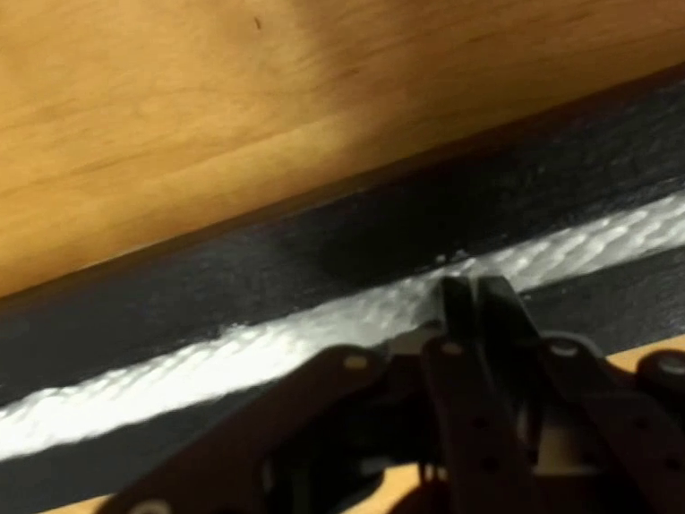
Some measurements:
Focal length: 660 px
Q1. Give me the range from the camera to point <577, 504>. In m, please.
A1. Approx. 0.089 m.

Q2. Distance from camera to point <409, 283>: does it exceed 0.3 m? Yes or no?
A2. No.

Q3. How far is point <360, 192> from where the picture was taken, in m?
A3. Approx. 0.162 m.

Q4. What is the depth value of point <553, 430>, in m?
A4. Approx. 0.119 m.

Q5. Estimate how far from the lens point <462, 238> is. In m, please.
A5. Approx. 0.164 m.

